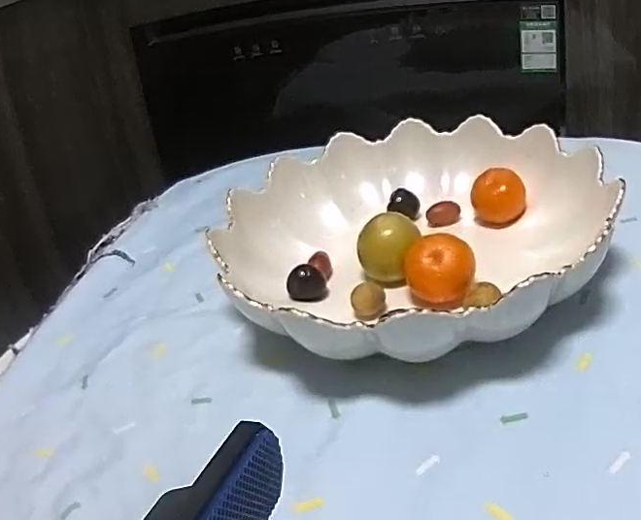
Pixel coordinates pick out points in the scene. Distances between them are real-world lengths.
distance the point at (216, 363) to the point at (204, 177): 33.3 centimeters
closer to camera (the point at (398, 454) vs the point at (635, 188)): the point at (398, 454)
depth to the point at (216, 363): 39.5 centimeters
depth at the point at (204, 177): 68.0 centimeters
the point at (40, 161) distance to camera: 70.4 centimeters
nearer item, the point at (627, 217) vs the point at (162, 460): the point at (162, 460)
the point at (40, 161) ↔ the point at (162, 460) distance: 51.7 centimeters
